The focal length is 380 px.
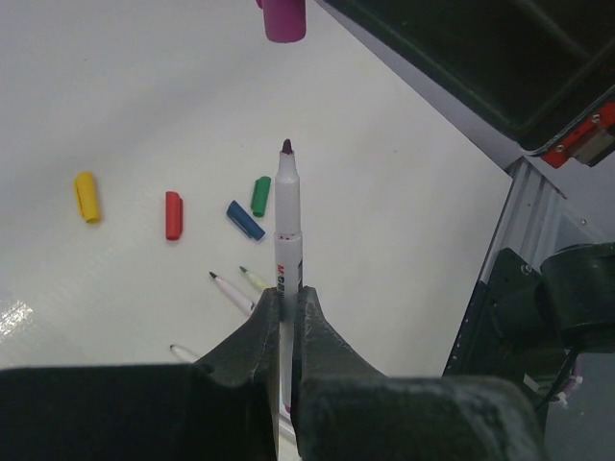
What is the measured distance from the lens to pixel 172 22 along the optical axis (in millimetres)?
411

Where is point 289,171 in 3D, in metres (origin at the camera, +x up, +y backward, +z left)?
(0.020, -0.119, 0.007)

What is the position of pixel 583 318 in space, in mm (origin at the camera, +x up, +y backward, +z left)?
(-69, -302, -222)

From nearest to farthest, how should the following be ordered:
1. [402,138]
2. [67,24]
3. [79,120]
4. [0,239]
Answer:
[0,239] → [79,120] → [67,24] → [402,138]

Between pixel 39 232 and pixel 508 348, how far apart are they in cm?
45.0

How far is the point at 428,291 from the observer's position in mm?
401

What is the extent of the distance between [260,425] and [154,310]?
0.243 m

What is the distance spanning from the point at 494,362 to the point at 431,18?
388mm

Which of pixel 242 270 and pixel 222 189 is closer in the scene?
pixel 242 270

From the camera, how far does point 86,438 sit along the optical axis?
30 mm

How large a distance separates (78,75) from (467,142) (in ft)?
1.628

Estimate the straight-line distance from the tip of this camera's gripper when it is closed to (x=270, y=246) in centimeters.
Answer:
20.0

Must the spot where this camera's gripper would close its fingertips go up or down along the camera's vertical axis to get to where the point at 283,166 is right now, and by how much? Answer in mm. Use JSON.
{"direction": "up", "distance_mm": 46}

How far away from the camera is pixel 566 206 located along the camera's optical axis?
58.1cm

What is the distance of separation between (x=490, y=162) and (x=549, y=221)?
4.76 inches

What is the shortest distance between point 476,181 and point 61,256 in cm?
49.1

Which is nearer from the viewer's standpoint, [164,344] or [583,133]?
[583,133]

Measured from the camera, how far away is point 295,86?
0.450 m

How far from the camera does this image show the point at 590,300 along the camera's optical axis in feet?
0.994

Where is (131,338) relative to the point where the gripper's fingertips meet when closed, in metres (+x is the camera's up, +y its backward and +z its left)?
(-0.051, -0.119, 0.122)

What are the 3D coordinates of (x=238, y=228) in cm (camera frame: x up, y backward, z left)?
(0.5, -34.0, 6.7)

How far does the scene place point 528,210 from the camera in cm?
53.6

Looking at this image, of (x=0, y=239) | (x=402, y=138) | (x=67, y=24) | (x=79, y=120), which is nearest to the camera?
(x=0, y=239)

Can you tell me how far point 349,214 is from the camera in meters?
0.400

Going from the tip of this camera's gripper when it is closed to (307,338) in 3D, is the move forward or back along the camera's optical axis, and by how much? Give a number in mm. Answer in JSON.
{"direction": "back", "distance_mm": 51}

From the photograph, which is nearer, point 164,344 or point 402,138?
point 164,344

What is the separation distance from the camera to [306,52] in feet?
1.595
